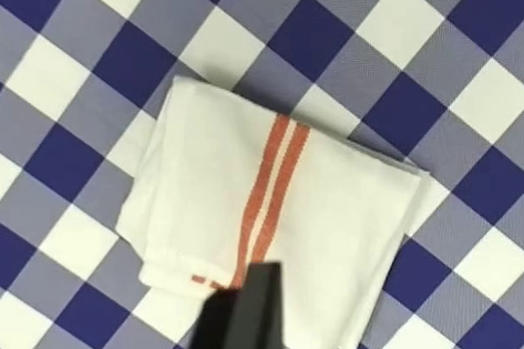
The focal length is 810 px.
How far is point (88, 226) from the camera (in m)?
0.58
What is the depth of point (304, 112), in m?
0.56
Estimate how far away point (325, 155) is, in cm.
56.1
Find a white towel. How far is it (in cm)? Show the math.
Pixel: (342, 212)
Edge pixels: (137, 171), (387, 273)
Span in pixels = √((387 - 137)² + (273 - 171)²) = 270 px
True span ≈ 19.1 cm
Distance = focal length · true span / span in pixels = 810 · 19.1 / 270 = 57.3 cm
